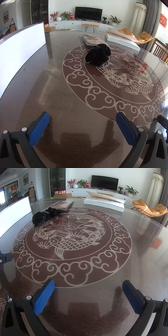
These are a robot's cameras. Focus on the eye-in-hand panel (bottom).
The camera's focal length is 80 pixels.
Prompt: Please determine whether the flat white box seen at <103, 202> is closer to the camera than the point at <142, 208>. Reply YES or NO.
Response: YES

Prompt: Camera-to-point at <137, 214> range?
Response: 34.3 cm

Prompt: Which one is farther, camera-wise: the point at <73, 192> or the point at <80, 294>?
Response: the point at <73, 192>

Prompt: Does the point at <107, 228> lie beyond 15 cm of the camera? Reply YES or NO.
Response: YES

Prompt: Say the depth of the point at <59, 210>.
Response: 25.6 cm

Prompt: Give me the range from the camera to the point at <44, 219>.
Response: 22.2 cm

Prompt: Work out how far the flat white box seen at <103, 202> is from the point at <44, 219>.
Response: 28.0 cm

